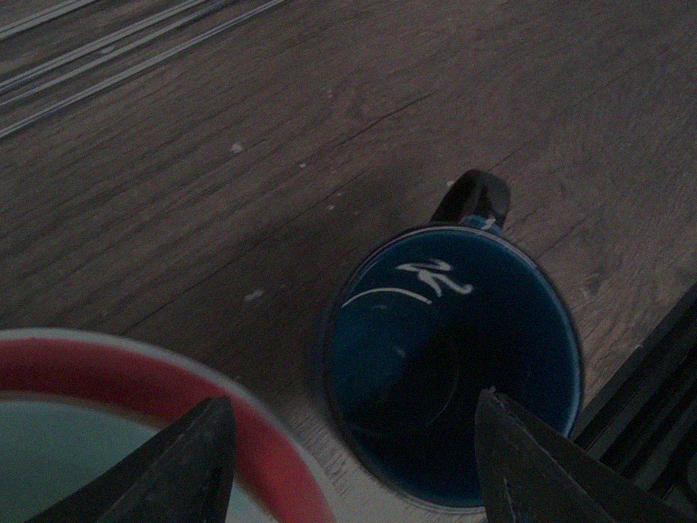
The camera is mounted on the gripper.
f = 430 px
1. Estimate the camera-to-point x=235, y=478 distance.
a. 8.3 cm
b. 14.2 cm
b.
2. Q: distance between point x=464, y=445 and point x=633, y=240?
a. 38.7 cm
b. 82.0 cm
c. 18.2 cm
c.
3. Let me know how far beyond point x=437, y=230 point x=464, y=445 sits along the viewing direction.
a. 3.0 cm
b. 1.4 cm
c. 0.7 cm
a.
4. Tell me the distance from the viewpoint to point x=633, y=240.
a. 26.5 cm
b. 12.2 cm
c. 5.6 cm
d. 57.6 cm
a.
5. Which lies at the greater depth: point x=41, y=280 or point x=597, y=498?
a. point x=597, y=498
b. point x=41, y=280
b.
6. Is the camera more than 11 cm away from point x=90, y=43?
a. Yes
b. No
a.
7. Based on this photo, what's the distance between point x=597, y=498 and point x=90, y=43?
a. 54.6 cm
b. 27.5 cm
b.
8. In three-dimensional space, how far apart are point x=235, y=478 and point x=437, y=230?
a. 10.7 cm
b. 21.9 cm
a.
